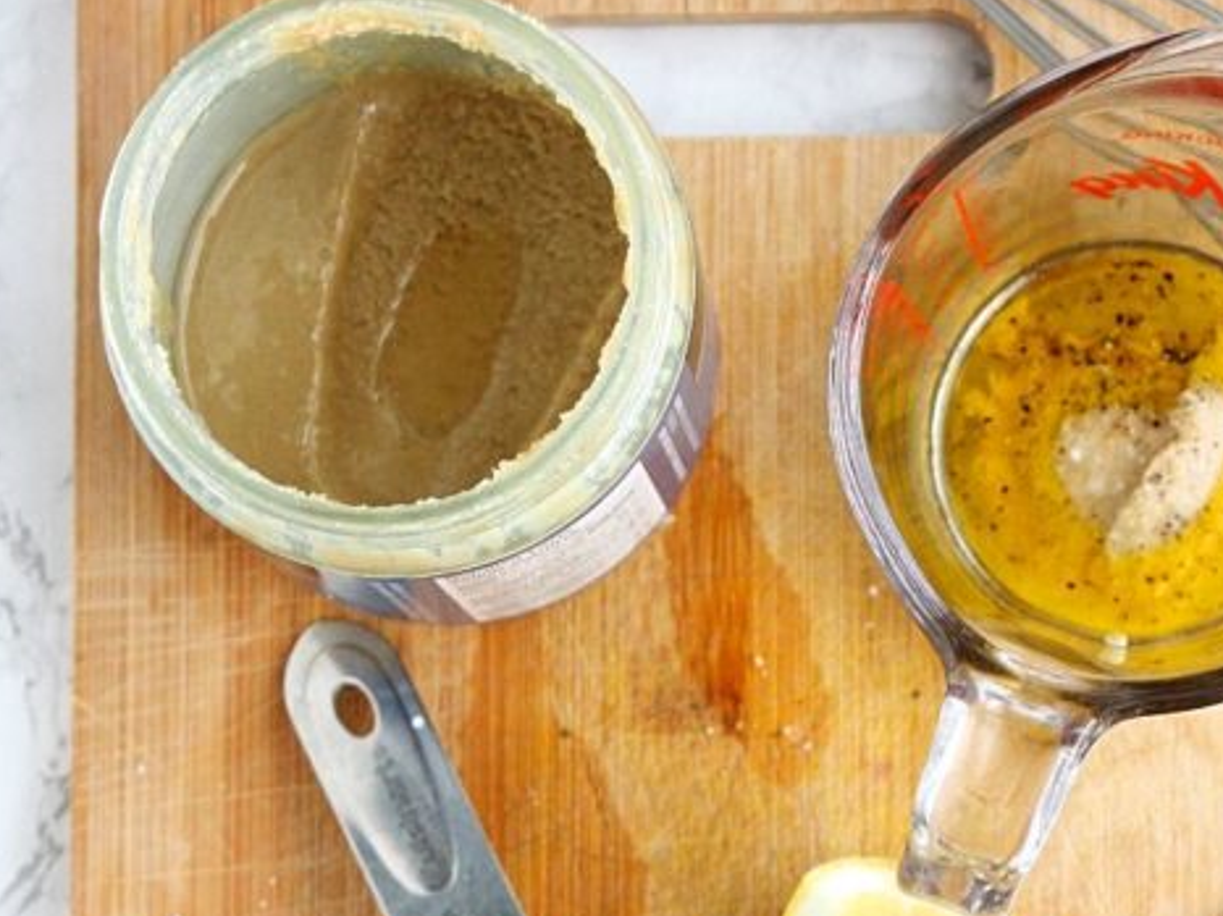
Can you estimate how wide the glass jar of tahini actually is (centimetres)? -> 8.0cm.
Let me know the depth of the glass jar of tahini. I need it in centimetres. -> 48.2cm.
